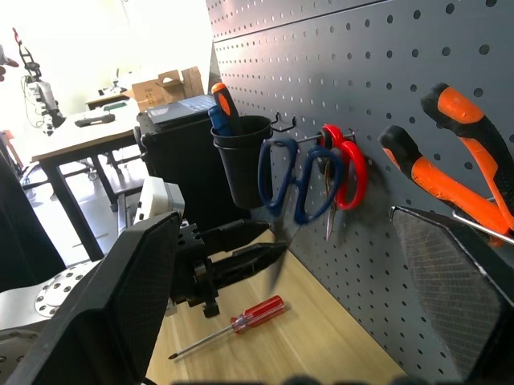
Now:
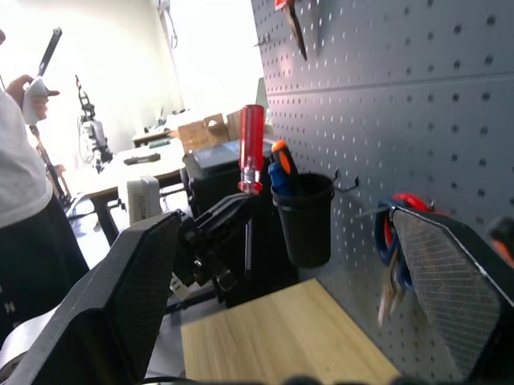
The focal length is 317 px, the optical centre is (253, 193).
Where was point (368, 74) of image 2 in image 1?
[298, 7]
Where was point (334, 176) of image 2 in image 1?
[275, 119]
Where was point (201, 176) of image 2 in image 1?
[154, 132]
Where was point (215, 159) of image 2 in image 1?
[169, 114]
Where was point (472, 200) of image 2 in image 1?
[384, 124]
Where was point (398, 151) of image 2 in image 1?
[326, 84]
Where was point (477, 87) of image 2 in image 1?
[384, 8]
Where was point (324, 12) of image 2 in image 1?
out of view
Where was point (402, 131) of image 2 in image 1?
[328, 64]
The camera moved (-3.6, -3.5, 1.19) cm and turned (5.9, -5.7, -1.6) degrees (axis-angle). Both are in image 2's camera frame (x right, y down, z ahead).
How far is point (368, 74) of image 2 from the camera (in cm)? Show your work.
Match in image 1: (298, 7)
Lens distortion: small
Corrected for the turn = (298, 7) rotated by (-5.9, 5.7, 1.6) degrees = (332, 47)
Disparity in x = 332 - 368 = -36 px
Pixels from centre = 332 - 253 = 79 px
Depth = (focal length × move right - pixels from centre × move ahead) / disparity = (317 × (-3.6) - 79 × 1.19) / (-36) = (-1141.2 - 94.01) / (-36) = -1235.21 / (-36) = 34.3 cm
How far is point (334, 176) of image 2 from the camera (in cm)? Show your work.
Match in image 1: (275, 119)
Lens distortion: small
Corrected for the turn = (275, 119) rotated by (-5.9, 5.7, 1.6) degrees = (308, 153)
Disparity in x = 308 - 334 = -26 px
Pixels from centre = 308 - 253 = 55 px
Depth = (focal length × move right - pixels from centre × move ahead) / disparity = (317 × (-3.6) - 55 × 1.19) / (-26) = (-1141.2 - 65.45) / (-26) = -1206.65 / (-26) = 46.4 cm
